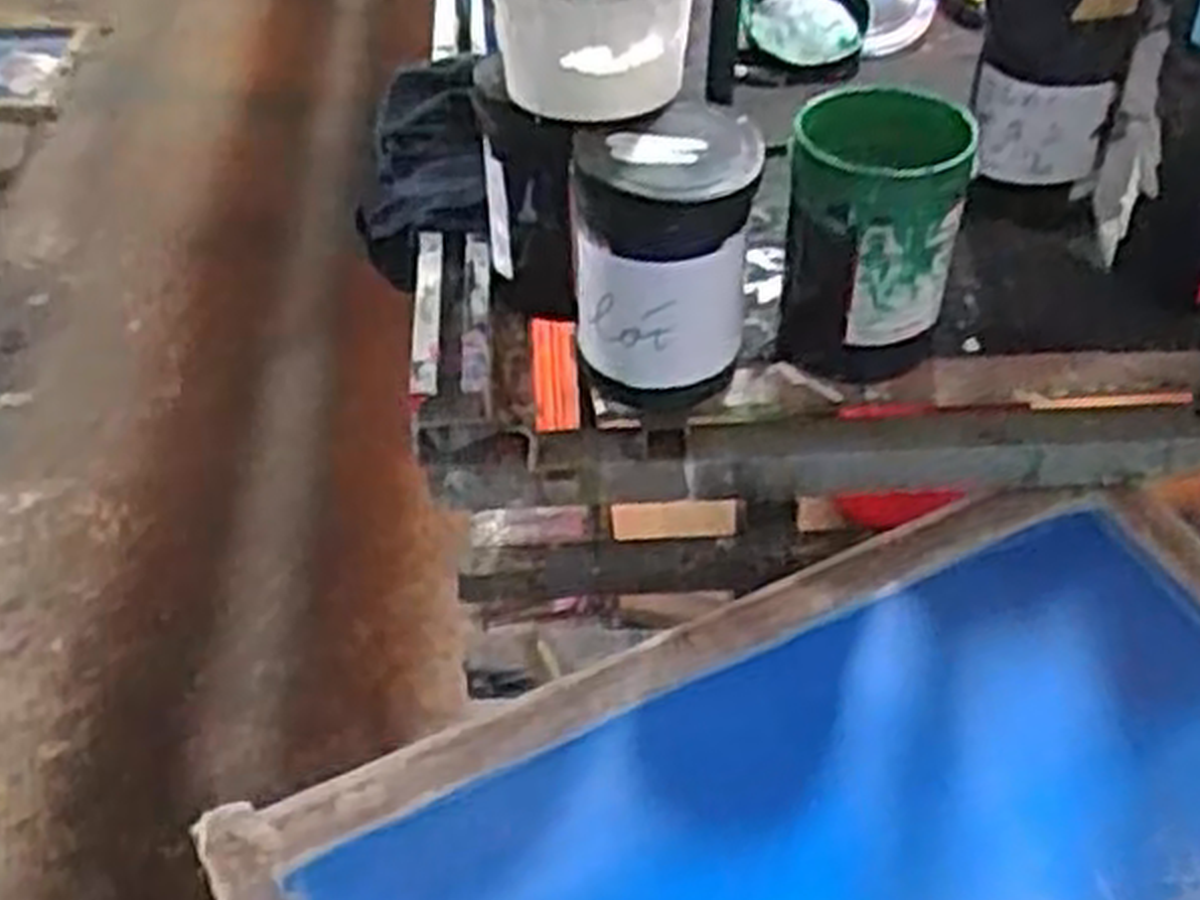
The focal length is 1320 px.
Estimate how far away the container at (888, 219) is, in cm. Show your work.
Edges: (890, 85), (853, 387)
True size: about 19.2 cm
Size in pixels = sqrt((890 - 853)^2 + (387 - 85)^2) = 304 px
Depth = focal length * true size / size in pixels = 1320 * 19.2 / 304 = 83.4 cm
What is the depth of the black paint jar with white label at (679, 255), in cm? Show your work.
Edges: (679, 100), (679, 411)
True size: about 19.6 cm
Size in pixels = 411 - 100 = 311 px
Depth = focal length * true size / size in pixels = 1320 * 19.6 / 311 = 83.2 cm
